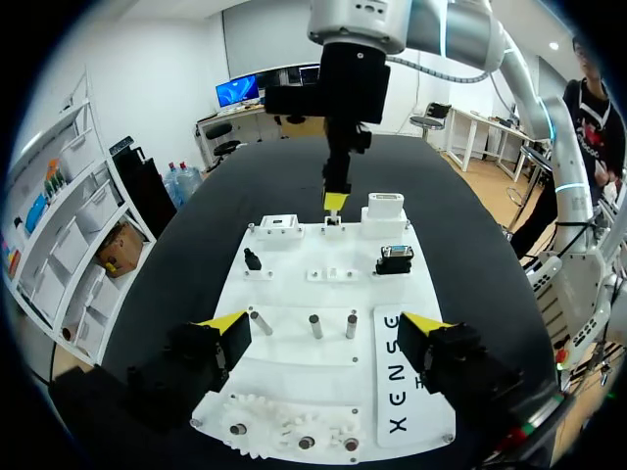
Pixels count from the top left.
Work out how far the pegs at x=352, y=324 is from the camera's viewpoint. Tell me briefly. 155 mm, roughly.
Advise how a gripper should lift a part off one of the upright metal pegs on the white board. Grip the part evenly on both sides and pull it straight up along the peg without tilting it.
Depth to the spot at pixel x=423, y=231, please. Answer in a sentence. It's roughly 286 mm from the lens.
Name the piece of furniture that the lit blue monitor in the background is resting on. A white desk
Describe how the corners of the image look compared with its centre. The corners are black and the view bends towards the edges, as with a fisheye lens, while the centre is clear and bright.
